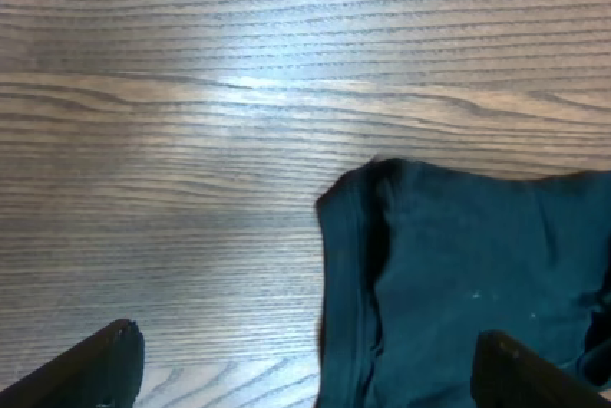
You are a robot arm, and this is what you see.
### Which way should I jog the tool to line it up with the cloth located at <575, 260>, left or right?
Right, judging by the image.

### how far ahead of the gripper tips is the cloth located at <575, 260> along its axis
I'd say 17.2 cm.

